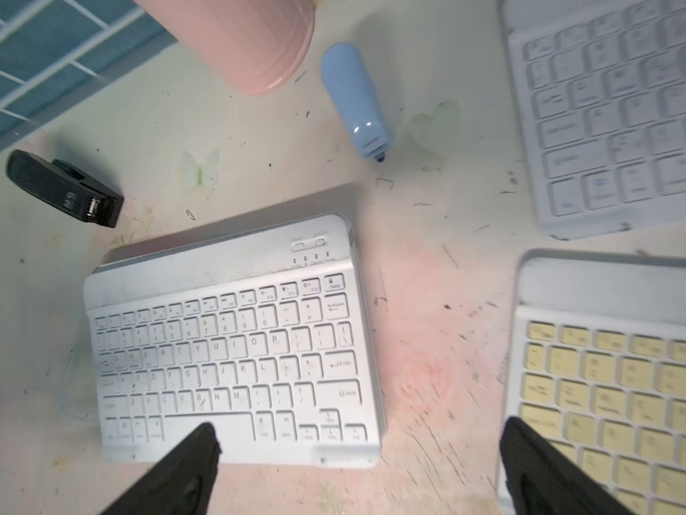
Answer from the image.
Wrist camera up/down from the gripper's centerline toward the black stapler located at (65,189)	up
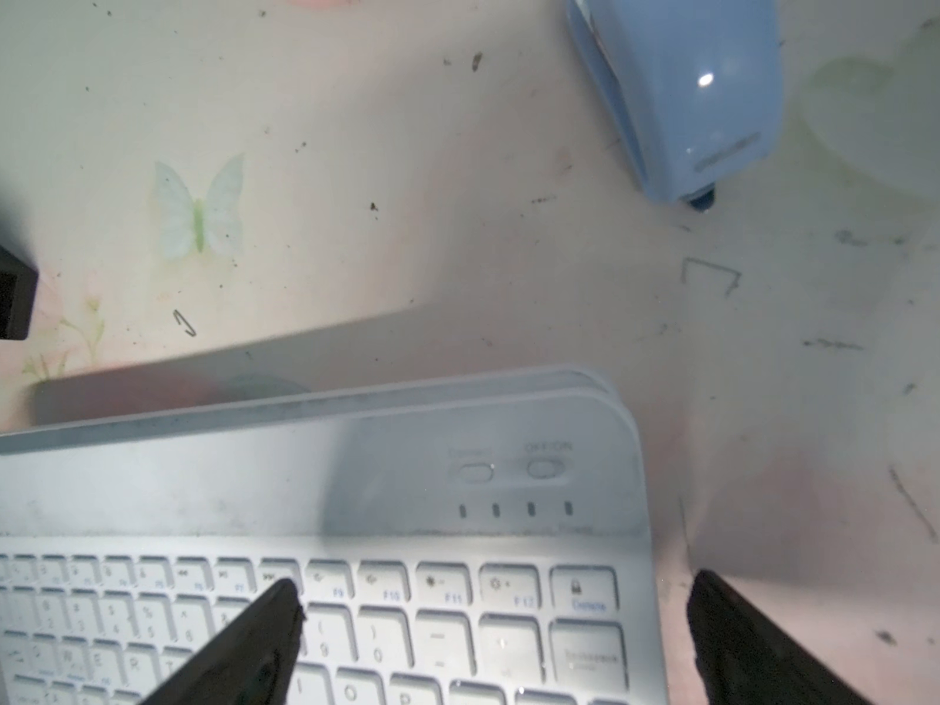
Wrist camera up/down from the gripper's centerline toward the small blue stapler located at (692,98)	up
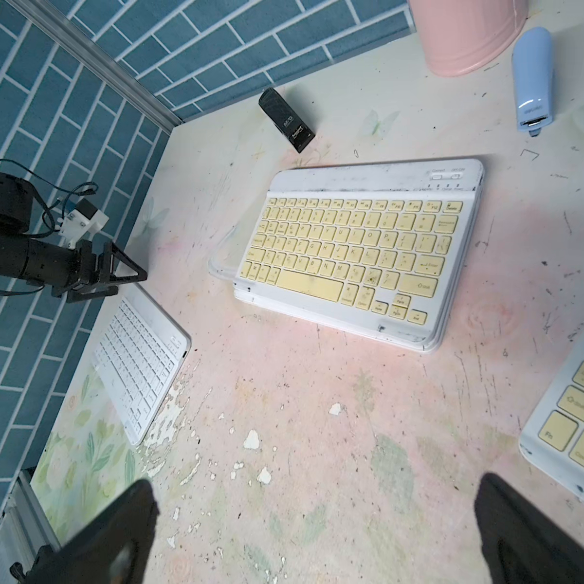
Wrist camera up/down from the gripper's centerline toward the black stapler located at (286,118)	up
